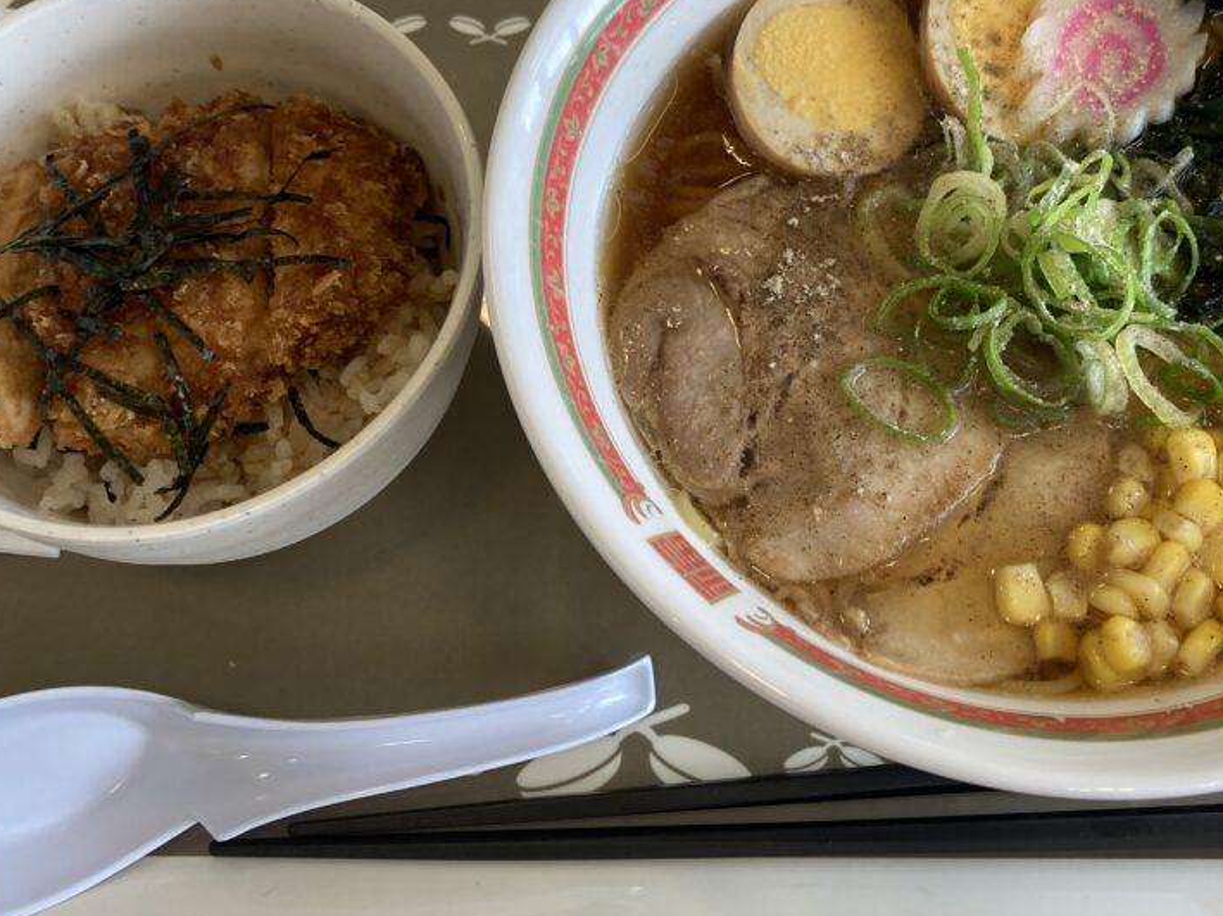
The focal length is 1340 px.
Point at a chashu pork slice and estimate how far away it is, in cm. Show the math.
Location: (777, 385)
Endpoints: (685, 219), (884, 563)
Apparent span = √((884 - 685)² + (563 - 219)²) = 397 px
Real span ≈ 8.0 cm
Distance = focal length · real span / apparent span = 1340 · 8.0 / 397 = 27.0 cm
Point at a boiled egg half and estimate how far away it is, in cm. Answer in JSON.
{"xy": [827, 76], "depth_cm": 28.6}
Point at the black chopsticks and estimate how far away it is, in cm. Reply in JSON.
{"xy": [828, 825], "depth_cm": 25.4}
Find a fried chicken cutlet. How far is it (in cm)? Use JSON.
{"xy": [176, 273], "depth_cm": 26.3}
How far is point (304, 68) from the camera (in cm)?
28.6
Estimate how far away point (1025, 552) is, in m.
0.27
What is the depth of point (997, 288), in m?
0.27
